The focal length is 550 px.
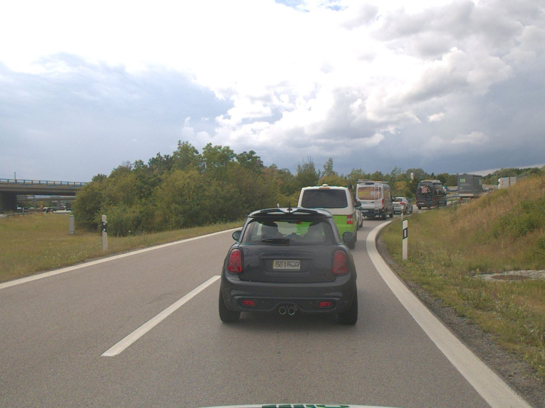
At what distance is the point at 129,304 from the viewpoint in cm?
817

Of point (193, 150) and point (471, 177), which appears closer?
point (193, 150)

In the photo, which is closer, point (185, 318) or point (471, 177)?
point (185, 318)

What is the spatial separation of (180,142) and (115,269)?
149 ft

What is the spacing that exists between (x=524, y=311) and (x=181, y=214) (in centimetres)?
3390

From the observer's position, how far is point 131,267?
503 inches

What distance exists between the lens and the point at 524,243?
1538 cm

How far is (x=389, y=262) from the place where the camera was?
14.3m

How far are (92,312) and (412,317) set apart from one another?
437 centimetres

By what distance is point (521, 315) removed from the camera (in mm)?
7378

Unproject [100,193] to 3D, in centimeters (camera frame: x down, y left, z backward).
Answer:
(-79, 1340, -4298)

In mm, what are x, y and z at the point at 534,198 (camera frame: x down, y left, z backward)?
(-215, -10113, -21185)

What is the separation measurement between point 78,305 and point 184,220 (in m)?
32.5

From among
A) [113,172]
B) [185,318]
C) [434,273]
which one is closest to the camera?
[185,318]

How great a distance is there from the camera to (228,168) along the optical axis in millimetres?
55828

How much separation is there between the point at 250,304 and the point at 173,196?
3703cm

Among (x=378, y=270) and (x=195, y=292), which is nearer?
(x=195, y=292)

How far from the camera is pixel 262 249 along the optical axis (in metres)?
6.57

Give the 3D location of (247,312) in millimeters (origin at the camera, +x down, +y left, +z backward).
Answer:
(1224, 301, -6507)

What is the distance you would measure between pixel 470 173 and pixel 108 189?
1948 inches

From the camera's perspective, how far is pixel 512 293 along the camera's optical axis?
905 cm

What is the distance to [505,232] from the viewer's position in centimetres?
1845

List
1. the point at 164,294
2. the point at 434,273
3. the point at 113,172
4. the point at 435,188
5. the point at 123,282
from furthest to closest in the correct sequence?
the point at 435,188 > the point at 113,172 > the point at 434,273 > the point at 123,282 > the point at 164,294
